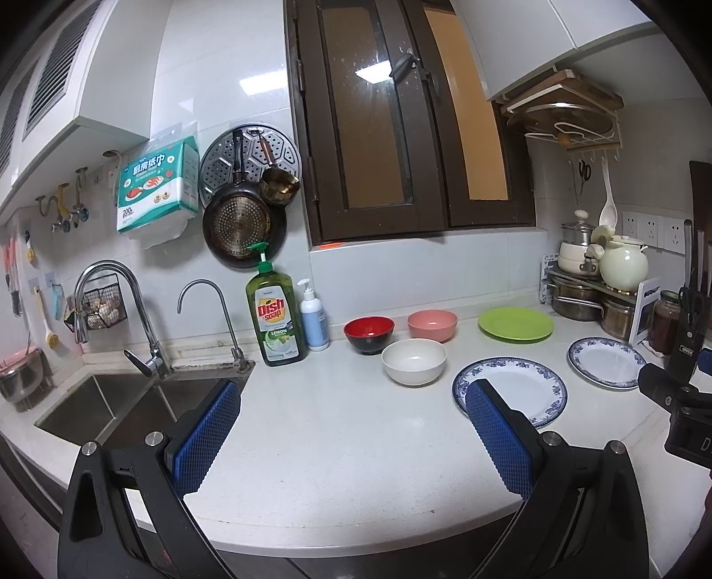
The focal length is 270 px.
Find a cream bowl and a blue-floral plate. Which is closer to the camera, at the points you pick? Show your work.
Cream bowl: at (416, 360), depth ≈ 56.2 cm
Blue-floral plate: at (530, 386), depth ≈ 41.4 cm
Compare the depths: 41.4 < 56.2
Closer: blue-floral plate
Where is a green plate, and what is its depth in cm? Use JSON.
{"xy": [520, 324], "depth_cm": 65.6}
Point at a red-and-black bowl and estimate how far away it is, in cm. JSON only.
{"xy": [369, 338], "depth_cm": 59.5}
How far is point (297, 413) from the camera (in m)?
0.461
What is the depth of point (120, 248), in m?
0.629
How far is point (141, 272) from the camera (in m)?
0.659
